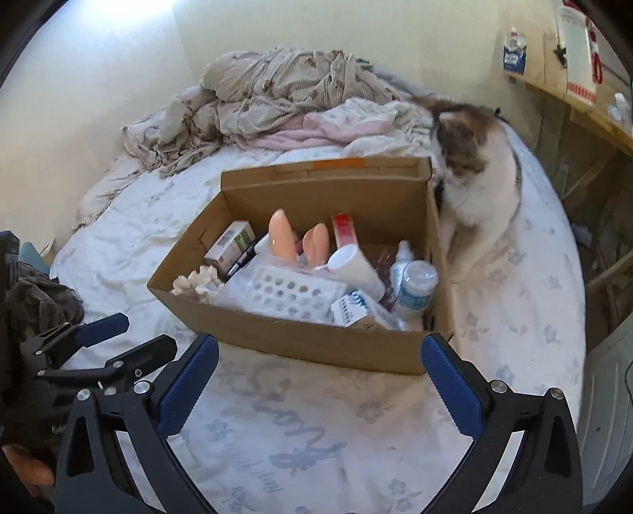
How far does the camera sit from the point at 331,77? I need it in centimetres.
59.1 cm
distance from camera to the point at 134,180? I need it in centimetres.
99.2 cm
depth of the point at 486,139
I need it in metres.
0.143 m
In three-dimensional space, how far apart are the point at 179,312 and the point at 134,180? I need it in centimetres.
124.7 cm
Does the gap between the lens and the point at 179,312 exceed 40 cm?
nope
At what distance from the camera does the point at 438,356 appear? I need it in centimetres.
8.6 cm
